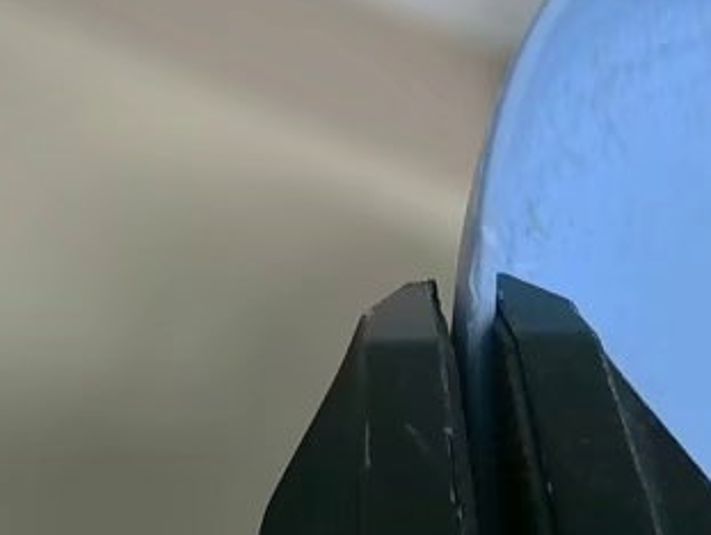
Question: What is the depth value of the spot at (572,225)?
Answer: About 12.4 cm

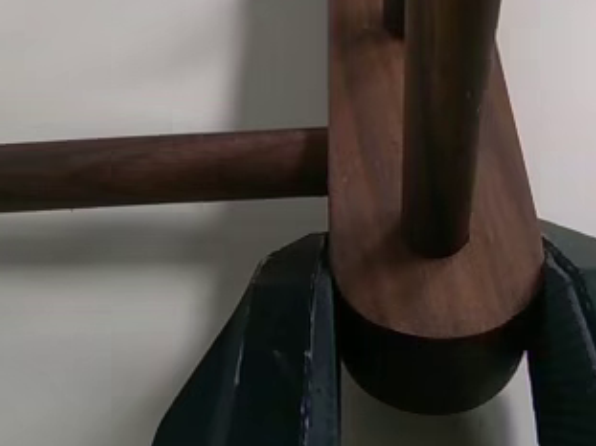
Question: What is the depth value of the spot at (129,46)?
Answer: About 15.5 cm

